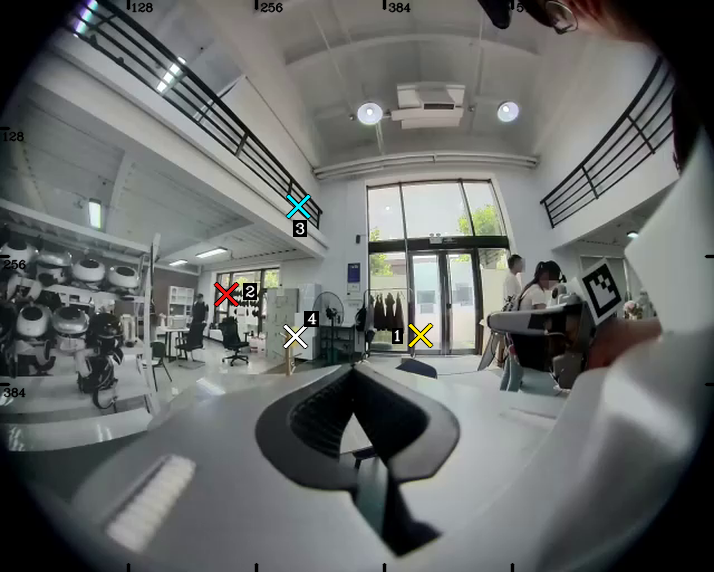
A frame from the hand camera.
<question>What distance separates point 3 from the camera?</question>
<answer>11.3 feet</answer>
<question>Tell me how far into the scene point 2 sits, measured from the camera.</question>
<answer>16.3 feet</answer>
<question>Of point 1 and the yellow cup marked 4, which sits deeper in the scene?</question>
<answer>Point 1</answer>
